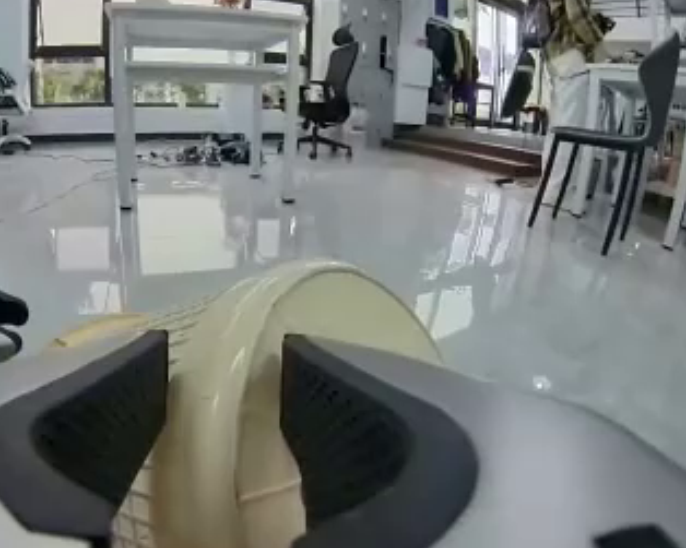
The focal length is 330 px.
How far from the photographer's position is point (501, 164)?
281.9cm

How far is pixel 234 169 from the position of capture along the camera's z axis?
6.428 ft

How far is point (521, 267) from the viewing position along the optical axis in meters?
1.089

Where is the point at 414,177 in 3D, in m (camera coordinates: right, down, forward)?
(0.506, -0.635, 2.292)

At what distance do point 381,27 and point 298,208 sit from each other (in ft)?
11.093

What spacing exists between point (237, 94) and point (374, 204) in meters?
2.609

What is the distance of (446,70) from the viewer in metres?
4.195

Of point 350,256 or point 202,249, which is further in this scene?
point 350,256

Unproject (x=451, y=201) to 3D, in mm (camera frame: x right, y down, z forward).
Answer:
(575, -353, 1774)

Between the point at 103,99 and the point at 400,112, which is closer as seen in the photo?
the point at 103,99

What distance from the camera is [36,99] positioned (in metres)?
2.250

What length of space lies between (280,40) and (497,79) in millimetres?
6140

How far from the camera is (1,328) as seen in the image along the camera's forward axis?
144mm

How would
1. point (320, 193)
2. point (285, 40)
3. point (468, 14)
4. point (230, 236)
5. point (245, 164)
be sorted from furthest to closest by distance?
point (468, 14) > point (245, 164) > point (320, 193) > point (285, 40) > point (230, 236)

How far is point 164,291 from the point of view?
2.203 feet

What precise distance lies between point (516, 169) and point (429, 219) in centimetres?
180.7

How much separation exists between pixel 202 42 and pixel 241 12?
429 mm

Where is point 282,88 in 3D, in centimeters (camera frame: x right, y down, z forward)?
(-63.5, -224.6, 359.2)

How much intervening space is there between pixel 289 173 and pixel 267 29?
2.015 ft

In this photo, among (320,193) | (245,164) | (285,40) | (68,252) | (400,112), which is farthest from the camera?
(400,112)

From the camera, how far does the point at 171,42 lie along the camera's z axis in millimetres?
1132

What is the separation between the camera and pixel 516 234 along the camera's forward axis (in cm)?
137.9
